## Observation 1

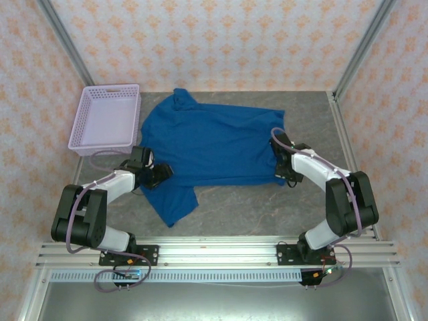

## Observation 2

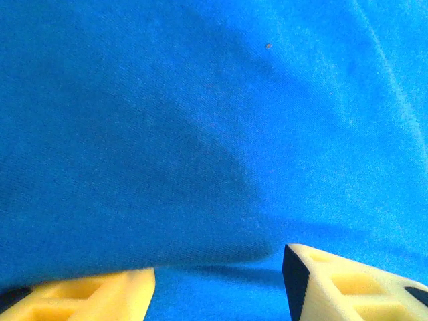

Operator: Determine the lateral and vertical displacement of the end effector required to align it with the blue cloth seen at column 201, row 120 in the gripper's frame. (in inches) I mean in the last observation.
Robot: Left by 0.2 inches, up by 1.8 inches.
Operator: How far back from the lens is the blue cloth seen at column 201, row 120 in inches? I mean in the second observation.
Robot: About 3.5 inches.
